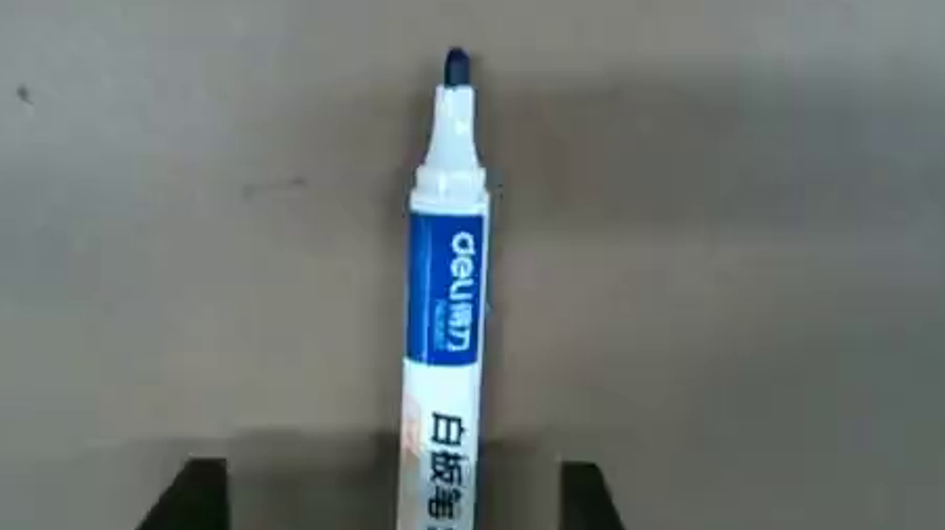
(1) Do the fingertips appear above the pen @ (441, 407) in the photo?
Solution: No.
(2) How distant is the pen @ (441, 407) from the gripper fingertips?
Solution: ~22 millimetres.
